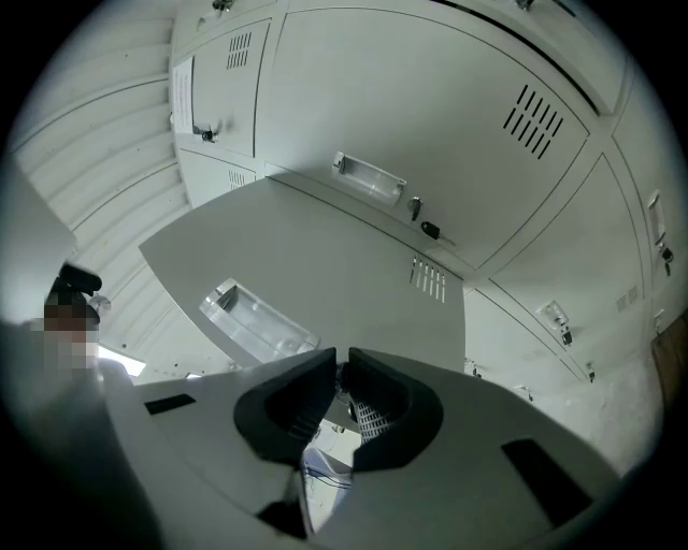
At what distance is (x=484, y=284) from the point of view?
224 mm

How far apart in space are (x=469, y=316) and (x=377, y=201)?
28.9 centimetres

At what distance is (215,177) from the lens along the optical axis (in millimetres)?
349

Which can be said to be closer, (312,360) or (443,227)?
(312,360)

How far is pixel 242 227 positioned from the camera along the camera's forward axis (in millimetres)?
184

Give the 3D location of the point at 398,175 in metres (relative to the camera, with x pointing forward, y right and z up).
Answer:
(0.188, 0.070, 0.124)

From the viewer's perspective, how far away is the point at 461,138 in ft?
0.409

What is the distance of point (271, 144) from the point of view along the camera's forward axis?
228mm

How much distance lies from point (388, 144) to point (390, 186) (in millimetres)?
54

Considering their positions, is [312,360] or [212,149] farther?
[212,149]

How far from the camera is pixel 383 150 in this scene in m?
0.175

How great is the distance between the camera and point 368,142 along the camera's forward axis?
17.5 centimetres

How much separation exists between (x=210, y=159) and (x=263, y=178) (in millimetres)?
239

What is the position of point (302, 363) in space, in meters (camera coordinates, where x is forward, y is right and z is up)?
(0.081, -0.023, -0.050)

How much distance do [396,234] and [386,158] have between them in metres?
0.114

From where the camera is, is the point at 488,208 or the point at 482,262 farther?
the point at 482,262

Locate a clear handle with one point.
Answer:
[253, 319]

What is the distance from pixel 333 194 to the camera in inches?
9.87
